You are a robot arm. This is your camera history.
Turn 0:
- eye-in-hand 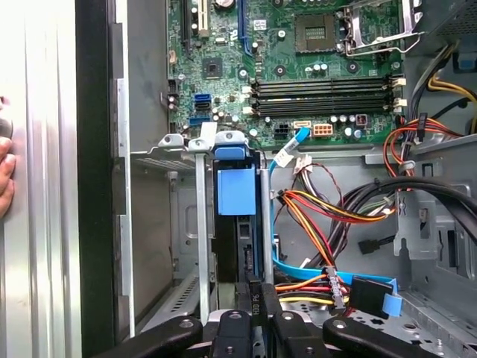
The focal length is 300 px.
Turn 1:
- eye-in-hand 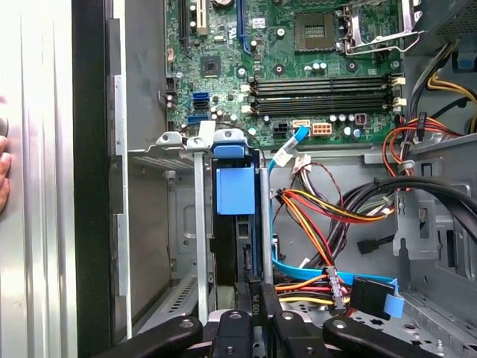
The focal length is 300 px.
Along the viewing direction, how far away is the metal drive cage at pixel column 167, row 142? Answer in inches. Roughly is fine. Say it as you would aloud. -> Seven inches
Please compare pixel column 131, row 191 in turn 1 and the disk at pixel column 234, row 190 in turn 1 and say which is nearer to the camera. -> The disk at pixel column 234, row 190 in turn 1
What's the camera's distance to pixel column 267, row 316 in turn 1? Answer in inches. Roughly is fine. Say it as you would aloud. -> Five inches
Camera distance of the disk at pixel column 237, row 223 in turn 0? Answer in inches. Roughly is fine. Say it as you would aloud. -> Seven inches
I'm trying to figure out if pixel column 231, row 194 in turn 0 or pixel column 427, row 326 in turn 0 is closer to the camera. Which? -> Pixel column 231, row 194 in turn 0
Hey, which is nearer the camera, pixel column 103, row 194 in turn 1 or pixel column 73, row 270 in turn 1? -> Pixel column 103, row 194 in turn 1
